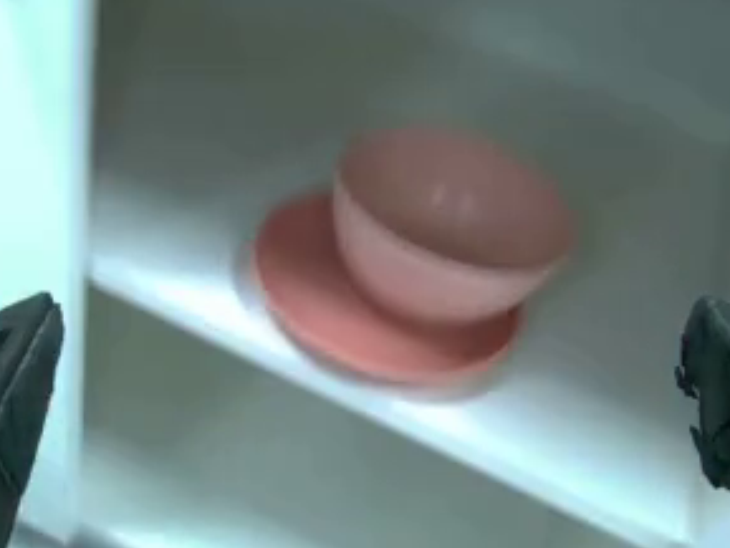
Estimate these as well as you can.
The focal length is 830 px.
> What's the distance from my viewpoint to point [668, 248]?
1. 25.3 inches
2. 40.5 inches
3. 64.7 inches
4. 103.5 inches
1. 25.3 inches
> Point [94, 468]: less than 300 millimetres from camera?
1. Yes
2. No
2. No
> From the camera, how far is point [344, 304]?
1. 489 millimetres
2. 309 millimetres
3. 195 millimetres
1. 489 millimetres
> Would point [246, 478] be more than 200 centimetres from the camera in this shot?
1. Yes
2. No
2. No
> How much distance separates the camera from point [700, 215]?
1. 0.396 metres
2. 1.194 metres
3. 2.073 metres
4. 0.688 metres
4. 0.688 metres
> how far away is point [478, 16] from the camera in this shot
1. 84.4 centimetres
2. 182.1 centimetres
1. 84.4 centimetres
